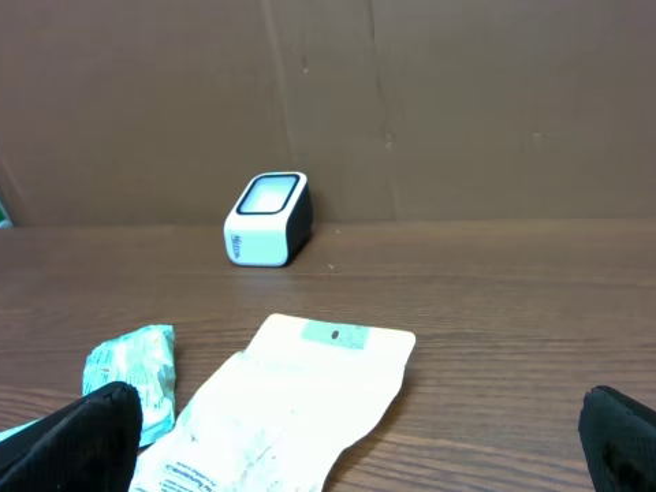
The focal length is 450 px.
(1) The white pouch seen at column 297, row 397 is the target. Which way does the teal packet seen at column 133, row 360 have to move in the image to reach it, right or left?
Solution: right
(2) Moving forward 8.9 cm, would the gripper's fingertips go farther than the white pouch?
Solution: no
